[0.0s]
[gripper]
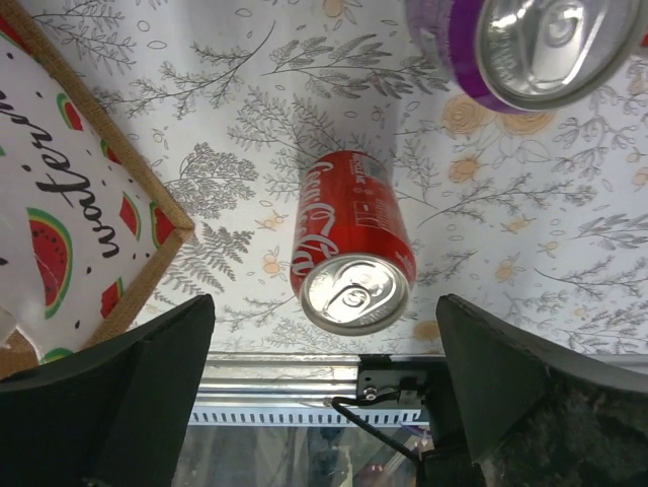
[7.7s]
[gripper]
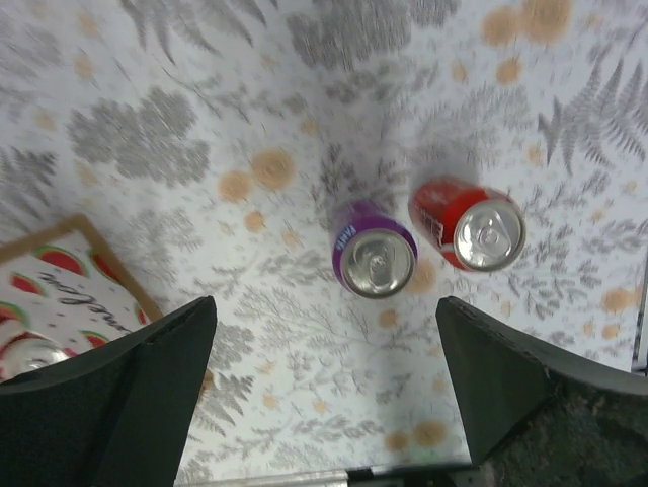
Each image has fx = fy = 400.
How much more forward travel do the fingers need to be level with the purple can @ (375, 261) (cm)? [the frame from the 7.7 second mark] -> 9.5cm along the approach axis.
